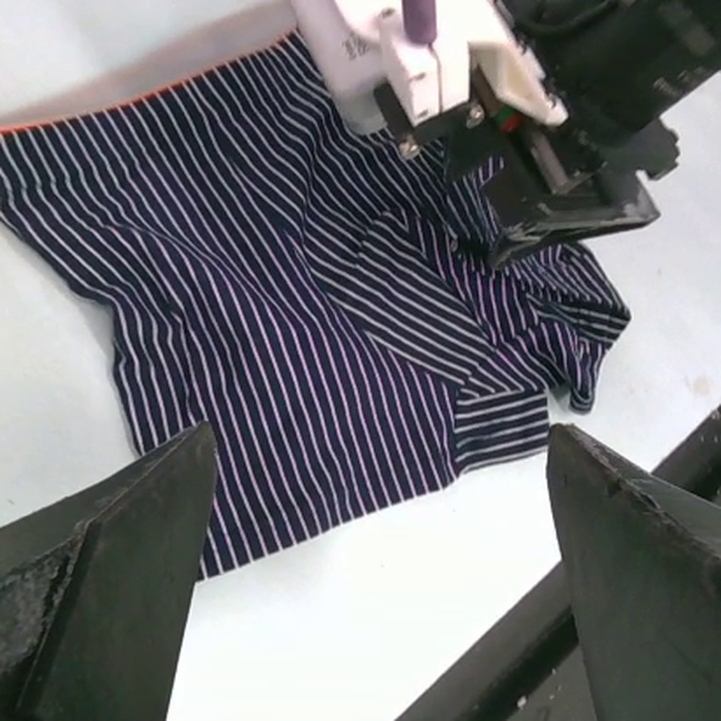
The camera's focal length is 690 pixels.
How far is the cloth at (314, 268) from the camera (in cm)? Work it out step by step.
Physical span ≈ 23.2 cm
Opposite edges: (235, 60), (401, 498)
Apparent span = √((401 - 235)² + (498 - 60)²) = 468 px
Distance = focal length × physical span / apparent span = 690 × 23.2 / 468 = 34.2 cm
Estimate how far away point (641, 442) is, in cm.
38.3
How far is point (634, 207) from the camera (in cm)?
26.6
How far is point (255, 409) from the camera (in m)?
0.312
